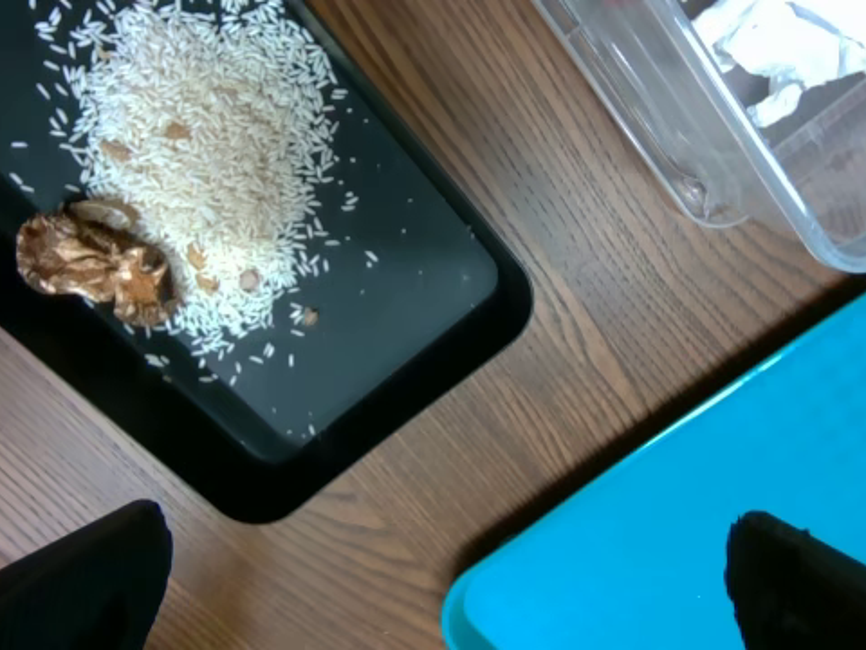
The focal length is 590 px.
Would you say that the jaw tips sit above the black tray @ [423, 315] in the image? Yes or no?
no
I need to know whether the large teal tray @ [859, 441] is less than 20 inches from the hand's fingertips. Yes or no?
yes
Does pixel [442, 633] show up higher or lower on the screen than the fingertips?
lower
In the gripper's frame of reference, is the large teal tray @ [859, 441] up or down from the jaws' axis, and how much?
down by 5.3 inches
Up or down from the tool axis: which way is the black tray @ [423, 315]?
down
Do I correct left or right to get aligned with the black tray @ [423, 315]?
left
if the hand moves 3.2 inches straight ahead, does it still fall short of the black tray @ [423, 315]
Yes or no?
yes
